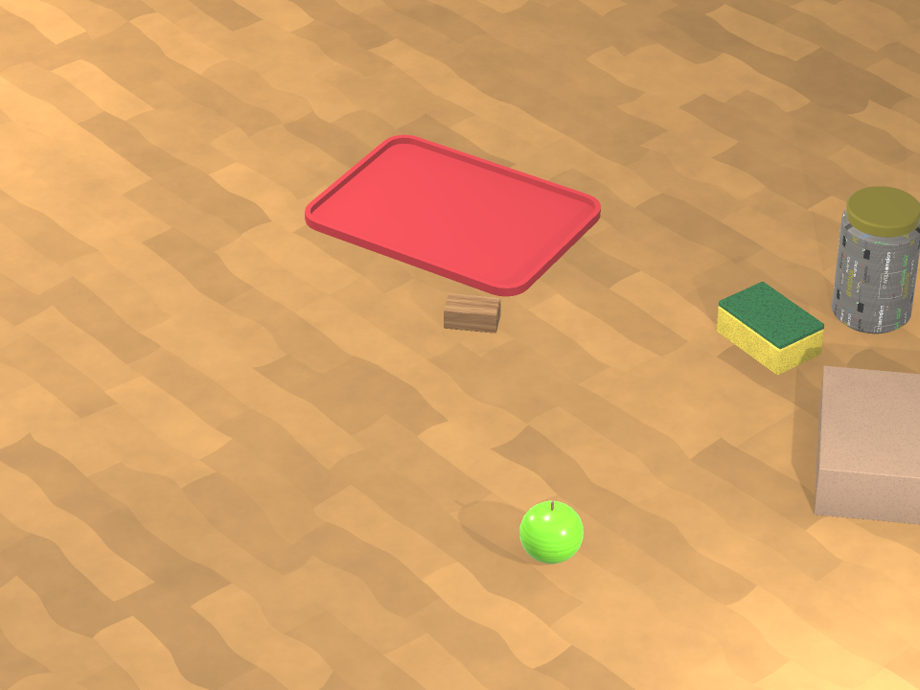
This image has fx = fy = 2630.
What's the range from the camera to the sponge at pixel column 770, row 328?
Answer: 2.77 meters
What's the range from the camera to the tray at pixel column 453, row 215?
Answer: 3.01 meters
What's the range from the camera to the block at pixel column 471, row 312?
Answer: 2.82 meters
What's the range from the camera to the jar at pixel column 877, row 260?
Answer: 2.77 meters
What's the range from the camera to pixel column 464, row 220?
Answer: 3.00 meters
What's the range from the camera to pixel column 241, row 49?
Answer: 3.31 meters
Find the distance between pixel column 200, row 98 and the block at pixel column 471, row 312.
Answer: 0.58 meters
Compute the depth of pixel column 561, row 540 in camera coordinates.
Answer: 2.50 meters
